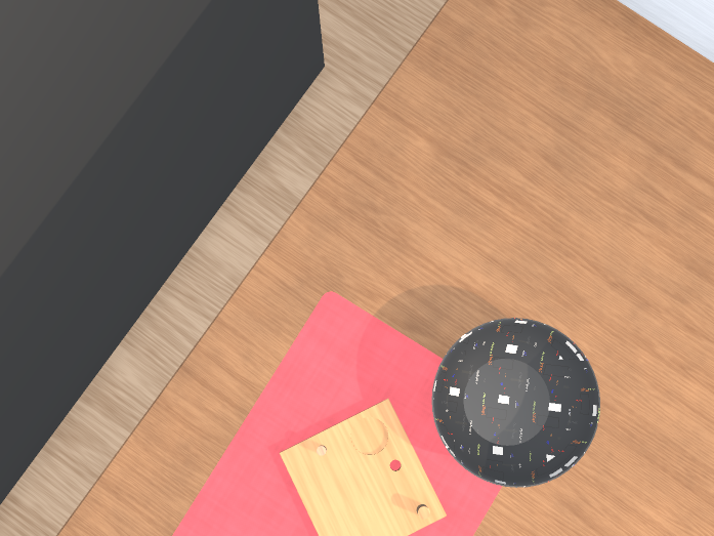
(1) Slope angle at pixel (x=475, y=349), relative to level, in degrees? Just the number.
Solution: 48
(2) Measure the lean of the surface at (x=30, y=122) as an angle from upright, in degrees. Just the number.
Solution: 0
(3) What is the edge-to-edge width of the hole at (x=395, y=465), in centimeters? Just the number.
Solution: 1.1
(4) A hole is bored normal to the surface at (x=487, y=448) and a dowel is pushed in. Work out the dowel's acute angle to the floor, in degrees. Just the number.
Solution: 49
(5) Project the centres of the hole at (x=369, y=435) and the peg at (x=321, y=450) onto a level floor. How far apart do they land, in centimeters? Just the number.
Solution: 4.9
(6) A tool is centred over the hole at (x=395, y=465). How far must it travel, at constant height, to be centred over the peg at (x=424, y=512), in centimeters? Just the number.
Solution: 5.0
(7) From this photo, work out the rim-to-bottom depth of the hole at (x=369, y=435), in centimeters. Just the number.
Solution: 0.4
